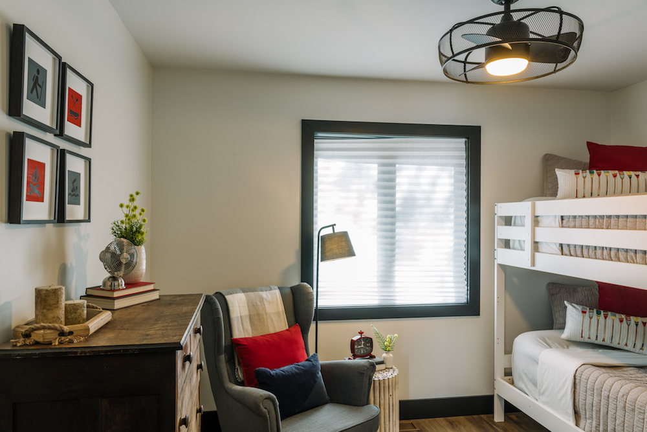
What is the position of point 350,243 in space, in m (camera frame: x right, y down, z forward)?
(0.18, 0.18, 2.72)

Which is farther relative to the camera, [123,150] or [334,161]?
[334,161]

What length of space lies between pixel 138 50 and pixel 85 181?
127cm

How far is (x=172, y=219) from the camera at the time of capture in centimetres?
289

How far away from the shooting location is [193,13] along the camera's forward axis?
2.15 m

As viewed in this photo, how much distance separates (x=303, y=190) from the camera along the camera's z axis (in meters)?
3.01

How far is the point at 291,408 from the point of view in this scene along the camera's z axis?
7.06 feet

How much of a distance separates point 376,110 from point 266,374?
2.05 metres

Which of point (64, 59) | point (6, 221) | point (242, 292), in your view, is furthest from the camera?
point (242, 292)

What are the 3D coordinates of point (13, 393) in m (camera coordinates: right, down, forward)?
(-0.79, 0.45, 1.03)

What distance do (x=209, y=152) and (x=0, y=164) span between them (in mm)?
1780

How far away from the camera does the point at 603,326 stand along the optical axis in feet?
8.77

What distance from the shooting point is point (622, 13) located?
2104 millimetres

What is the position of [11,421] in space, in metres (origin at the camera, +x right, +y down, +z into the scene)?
(-0.79, 0.52, 1.03)

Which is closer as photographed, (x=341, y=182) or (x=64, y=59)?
(x=64, y=59)

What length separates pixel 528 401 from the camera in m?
2.68

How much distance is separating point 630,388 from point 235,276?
242 cm

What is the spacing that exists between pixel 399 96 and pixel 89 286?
8.05ft

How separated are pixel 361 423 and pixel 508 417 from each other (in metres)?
1.66

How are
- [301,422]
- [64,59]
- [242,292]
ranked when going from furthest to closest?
[242,292]
[301,422]
[64,59]

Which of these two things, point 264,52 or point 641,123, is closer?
point 264,52

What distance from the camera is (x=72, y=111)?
1.56m

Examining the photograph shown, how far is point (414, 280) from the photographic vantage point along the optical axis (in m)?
3.19
